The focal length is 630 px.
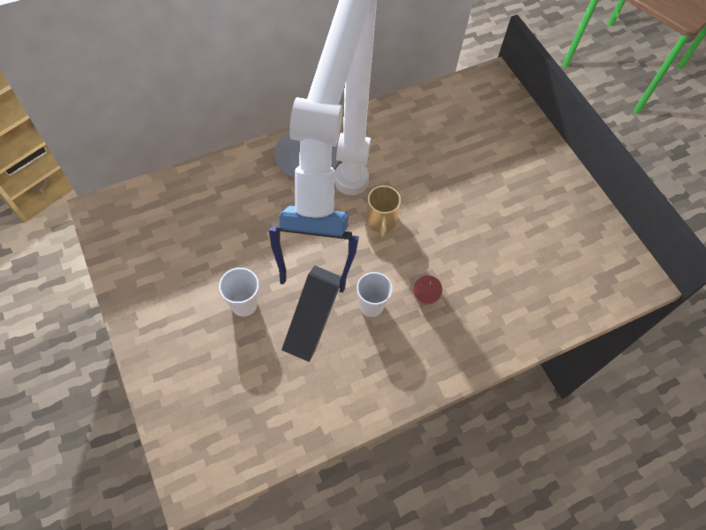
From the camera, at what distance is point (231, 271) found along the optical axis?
129.4cm

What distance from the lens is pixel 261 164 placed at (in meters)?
1.537

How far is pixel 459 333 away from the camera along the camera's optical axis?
1.354 m

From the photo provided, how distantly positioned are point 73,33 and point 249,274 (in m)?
0.640

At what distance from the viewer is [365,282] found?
4.353ft

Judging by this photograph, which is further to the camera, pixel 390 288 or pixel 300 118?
pixel 390 288

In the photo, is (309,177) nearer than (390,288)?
Yes

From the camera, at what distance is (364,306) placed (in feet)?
4.295

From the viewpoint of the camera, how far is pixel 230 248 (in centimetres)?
142.6

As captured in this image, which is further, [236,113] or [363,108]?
[236,113]

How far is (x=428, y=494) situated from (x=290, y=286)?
97.6cm

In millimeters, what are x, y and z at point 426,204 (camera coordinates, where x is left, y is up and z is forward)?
(-176, 144, 1503)

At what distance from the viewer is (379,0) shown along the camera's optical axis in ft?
5.394

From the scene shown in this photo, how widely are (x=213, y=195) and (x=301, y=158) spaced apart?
598 mm

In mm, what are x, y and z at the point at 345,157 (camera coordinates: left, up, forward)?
(17, 237, 1393)

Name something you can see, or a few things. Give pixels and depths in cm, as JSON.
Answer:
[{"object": "block", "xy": [311, 313], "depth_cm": 104.0}, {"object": "mug", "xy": [382, 203], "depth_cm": 148.1}, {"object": "cup", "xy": [240, 290], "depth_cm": 135.9}]

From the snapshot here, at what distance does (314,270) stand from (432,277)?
398 millimetres

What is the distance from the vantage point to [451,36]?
189.0 centimetres
